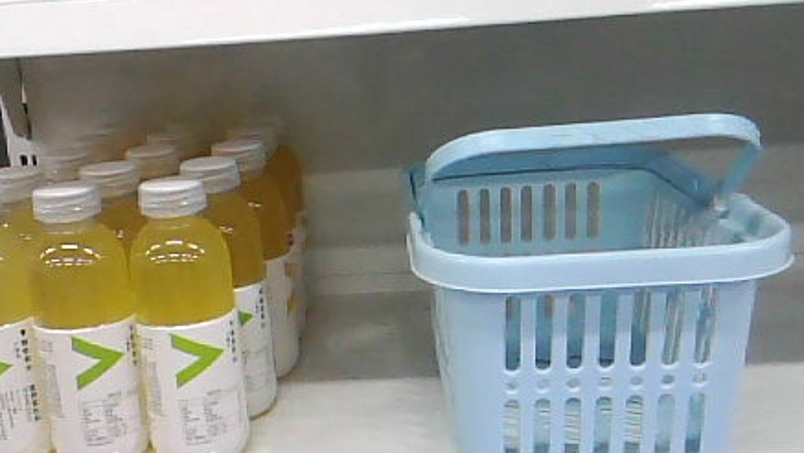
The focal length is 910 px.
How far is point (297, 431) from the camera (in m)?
0.63
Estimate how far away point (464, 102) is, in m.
0.83
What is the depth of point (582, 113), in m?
0.83
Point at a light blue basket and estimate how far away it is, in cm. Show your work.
Pixel: (593, 264)
Endpoints: (432, 318), (753, 293)
Size in pixels = √((753 - 432)² + (318 - 293)²) = 322 px
Actual size ≈ 16.6 cm
Distance = focal length · actual size / size in pixels = 910 · 16.6 / 322 = 46.9 cm
